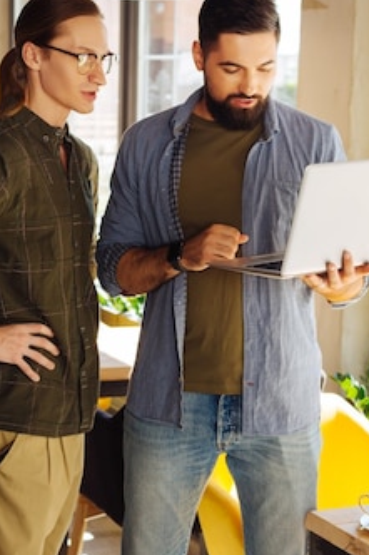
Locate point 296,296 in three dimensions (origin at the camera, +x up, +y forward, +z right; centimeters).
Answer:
(-4, 294, 24)

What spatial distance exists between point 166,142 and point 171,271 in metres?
0.31

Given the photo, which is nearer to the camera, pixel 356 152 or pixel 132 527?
pixel 132 527

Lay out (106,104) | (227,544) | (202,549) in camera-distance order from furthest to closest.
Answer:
(106,104), (202,549), (227,544)

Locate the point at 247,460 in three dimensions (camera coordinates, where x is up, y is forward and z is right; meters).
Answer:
(-0.40, 2.95, 0.14)

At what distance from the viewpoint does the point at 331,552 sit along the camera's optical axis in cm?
270

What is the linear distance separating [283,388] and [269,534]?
337mm

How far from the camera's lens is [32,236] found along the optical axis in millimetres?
2750

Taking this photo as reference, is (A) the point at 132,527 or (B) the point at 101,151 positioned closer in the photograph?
(A) the point at 132,527

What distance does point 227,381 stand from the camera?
2.91 meters

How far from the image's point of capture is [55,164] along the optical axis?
2.79 metres

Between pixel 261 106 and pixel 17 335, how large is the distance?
0.72 metres

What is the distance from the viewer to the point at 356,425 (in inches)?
145

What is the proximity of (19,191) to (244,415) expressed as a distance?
676mm

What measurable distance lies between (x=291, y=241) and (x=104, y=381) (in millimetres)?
1864

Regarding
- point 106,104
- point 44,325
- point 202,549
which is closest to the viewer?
point 44,325

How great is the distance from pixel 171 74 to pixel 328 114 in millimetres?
1953

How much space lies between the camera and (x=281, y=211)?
2.90 meters

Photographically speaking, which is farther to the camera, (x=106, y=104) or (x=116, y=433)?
(x=106, y=104)

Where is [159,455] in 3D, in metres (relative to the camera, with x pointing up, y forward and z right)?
(-0.39, 2.97, -0.05)

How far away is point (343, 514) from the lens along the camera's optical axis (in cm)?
278

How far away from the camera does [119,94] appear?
23.3 ft

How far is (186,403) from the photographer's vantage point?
293cm
